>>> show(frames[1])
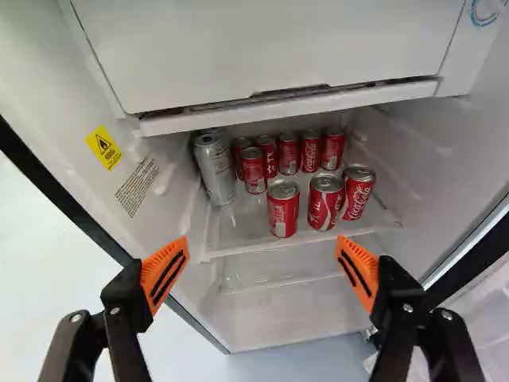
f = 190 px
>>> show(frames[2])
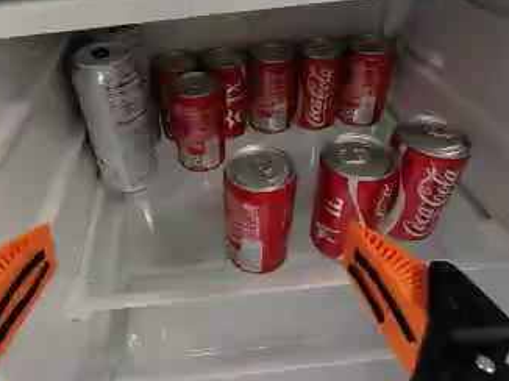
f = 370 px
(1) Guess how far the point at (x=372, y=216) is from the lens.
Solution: Estimated at 31.2 centimetres.
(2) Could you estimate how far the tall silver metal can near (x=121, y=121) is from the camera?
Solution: Maybe 34.1 centimetres.
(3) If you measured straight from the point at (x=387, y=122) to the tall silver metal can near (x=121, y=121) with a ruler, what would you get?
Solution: 34.1 centimetres
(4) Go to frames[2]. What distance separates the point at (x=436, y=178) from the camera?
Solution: Estimated at 31.3 centimetres.
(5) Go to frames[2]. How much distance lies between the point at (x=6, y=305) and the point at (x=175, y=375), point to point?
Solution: Just about 35.9 centimetres.
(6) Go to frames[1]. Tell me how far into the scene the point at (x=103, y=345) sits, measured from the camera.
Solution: 10.7 centimetres.
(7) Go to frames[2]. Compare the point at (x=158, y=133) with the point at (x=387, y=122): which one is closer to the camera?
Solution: The point at (x=158, y=133), it seems.
